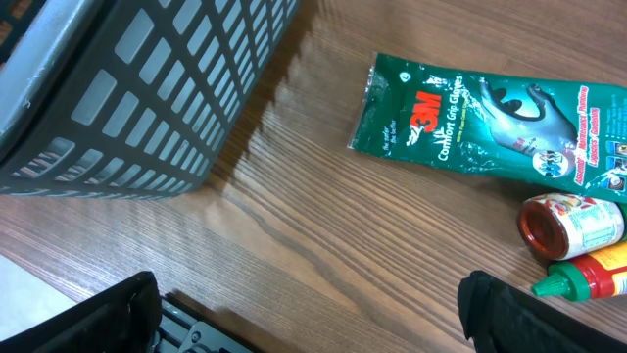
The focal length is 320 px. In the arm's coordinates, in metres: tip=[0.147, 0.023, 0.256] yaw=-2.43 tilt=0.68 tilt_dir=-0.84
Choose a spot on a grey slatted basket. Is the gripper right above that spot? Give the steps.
Grey slatted basket: pixel (116, 130)
Going straight down, the gripper lands at: (316, 261)
Offset right in the image: about -0.113 m
Offset up in the image: about 0.076 m
Image right, in the arm's axes = (cos(yaw), sin(yaw)) = (cos(-2.43), sin(-2.43)) = (-0.757, -0.653)
Image up, in the arm's axes = (-sin(yaw), cos(yaw)) = (0.653, -0.757)
Move = offset right * image right + offset up * image up = -0.113 * (-0.757, -0.653) + 0.076 * (0.653, -0.757) = (0.135, 0.016) m
New position = tip + move = (0.147, 0.023) + (0.135, 0.016) = (0.282, 0.039) m
Distance to move = sqrt(0.135^2 + 0.016^2) = 0.136 m
Lined up (within 0.02 m)? 0.136 >= 0.02, so no
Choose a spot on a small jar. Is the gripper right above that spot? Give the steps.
Small jar: pixel (571, 225)
Going straight down, the gripper lands at: (316, 261)
Offset right in the image: about 0.243 m
Offset up in the image: about 0.038 m
Image right, in the arm's axes = (cos(yaw), sin(yaw)) = (cos(-2.43), sin(-2.43)) = (-0.757, -0.653)
Image up, in the arm's axes = (-sin(yaw), cos(yaw)) = (0.653, -0.757)
Move = offset right * image right + offset up * image up = 0.243 * (-0.757, -0.653) + 0.038 * (0.653, -0.757) = (-0.159, -0.187) m
New position = tip + move = (0.147, 0.023) + (-0.159, -0.187) = (-0.012, -0.164) m
Distance to move = sqrt((-0.159)^2 + (-0.187)^2) = 0.245 m
Lined up (within 0.02 m)? 0.245 >= 0.02, so no
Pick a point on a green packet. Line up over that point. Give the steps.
Green packet: pixel (534, 130)
Going straight down, the gripper lands at: (316, 261)
Offset right in the image: about 0.235 m
Offset up in the image: about 0.141 m
Image right, in the arm's axes = (cos(yaw), sin(yaw)) = (cos(-2.43), sin(-2.43)) = (-0.757, -0.653)
Image up, in the arm's axes = (-sin(yaw), cos(yaw)) = (0.653, -0.757)
Move = offset right * image right + offset up * image up = 0.235 * (-0.757, -0.653) + 0.141 * (0.653, -0.757) = (-0.086, -0.260) m
New position = tip + move = (0.147, 0.023) + (-0.086, -0.260) = (0.061, -0.237) m
Distance to move = sqrt((-0.086)^2 + (-0.260)^2) = 0.274 m
Already lined up (within 0.02 m)? 0.274 >= 0.02, so no
